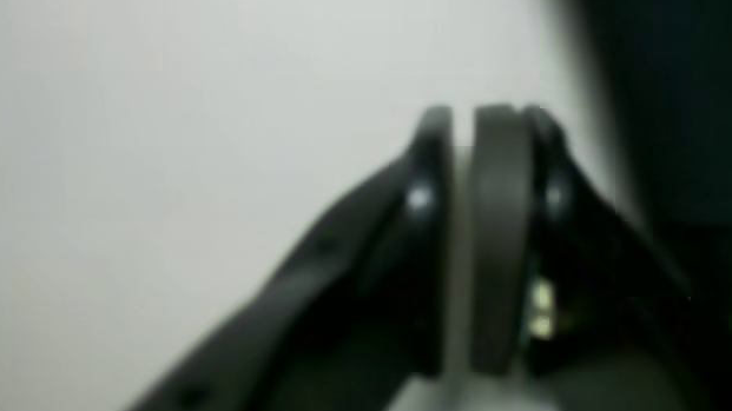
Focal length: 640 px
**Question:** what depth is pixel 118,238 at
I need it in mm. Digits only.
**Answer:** 149

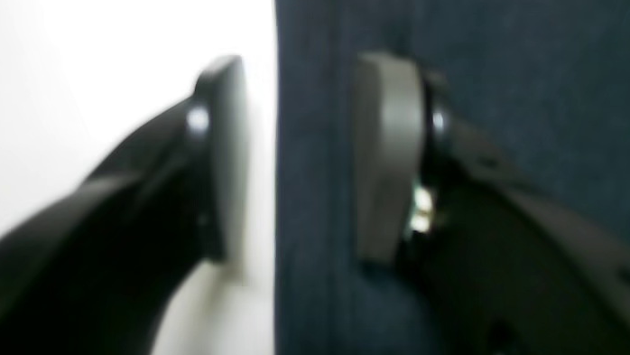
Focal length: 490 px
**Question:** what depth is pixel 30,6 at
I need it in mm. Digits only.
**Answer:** 148

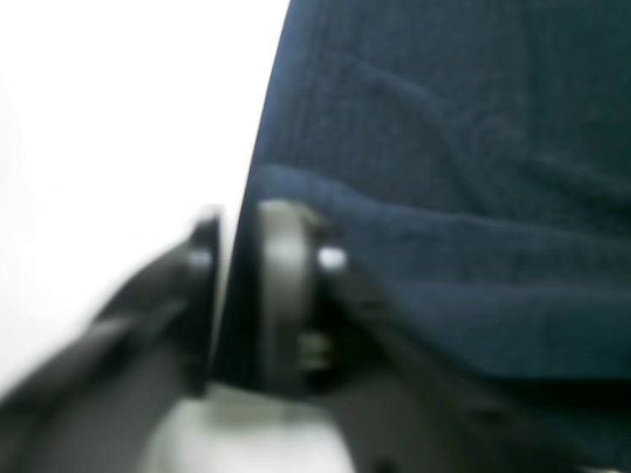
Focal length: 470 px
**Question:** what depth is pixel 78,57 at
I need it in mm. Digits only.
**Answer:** 188

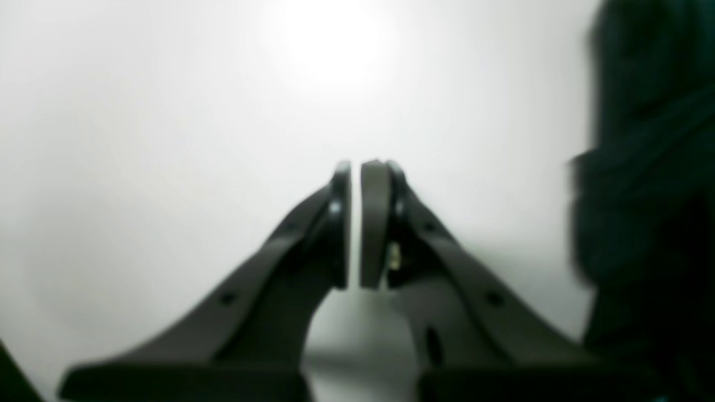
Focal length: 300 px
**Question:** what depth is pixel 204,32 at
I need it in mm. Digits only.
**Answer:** 145

